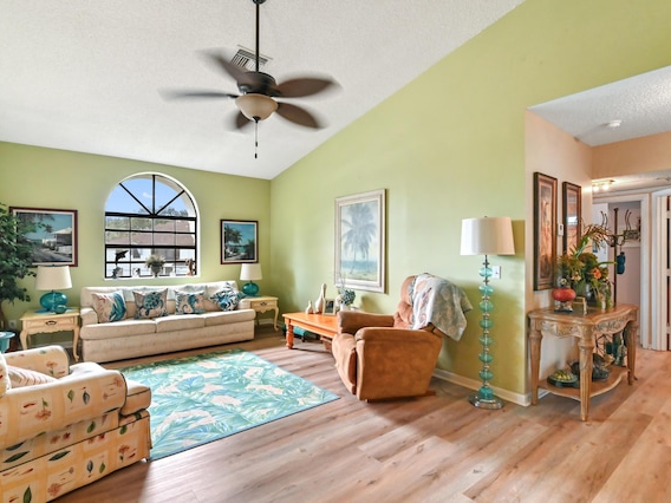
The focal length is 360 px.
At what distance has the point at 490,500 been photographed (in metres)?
1.94

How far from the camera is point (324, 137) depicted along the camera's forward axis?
17.1ft

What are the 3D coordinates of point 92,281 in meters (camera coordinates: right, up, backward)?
(-3.38, -0.42, -5.04)

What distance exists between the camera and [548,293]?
11.3 feet

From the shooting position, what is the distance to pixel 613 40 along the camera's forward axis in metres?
2.64

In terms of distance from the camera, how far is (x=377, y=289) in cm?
453

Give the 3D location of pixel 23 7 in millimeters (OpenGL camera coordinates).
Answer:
(-2223, 1737, -2572)

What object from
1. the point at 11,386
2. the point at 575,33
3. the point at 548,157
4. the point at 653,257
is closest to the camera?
the point at 11,386

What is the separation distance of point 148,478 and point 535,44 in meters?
4.27

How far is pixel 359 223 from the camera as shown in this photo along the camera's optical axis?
15.6 feet

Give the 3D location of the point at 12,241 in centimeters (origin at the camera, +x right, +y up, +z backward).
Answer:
(-377, 12, -422)

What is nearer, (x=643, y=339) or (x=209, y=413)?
(x=209, y=413)

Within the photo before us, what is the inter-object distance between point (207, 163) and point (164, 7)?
3081 mm

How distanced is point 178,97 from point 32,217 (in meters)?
3.41

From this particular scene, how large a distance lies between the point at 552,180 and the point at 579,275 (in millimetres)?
928

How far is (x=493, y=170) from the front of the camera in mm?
3327

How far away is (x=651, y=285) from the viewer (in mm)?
4650

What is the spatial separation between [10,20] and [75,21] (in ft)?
1.44

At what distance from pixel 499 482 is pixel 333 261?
3551 mm

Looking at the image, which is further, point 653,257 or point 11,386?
point 653,257

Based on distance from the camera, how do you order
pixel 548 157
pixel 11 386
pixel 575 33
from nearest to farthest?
pixel 11 386, pixel 575 33, pixel 548 157

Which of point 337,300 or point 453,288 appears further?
point 337,300

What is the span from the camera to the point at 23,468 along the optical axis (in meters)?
1.83
